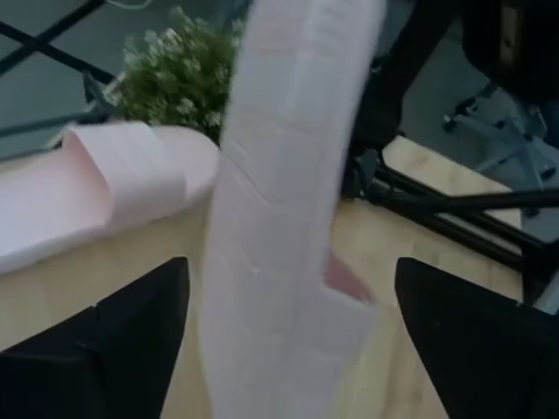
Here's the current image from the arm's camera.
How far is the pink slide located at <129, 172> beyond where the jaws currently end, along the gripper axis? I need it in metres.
0.207 metres

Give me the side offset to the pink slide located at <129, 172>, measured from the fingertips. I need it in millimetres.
118 millimetres left

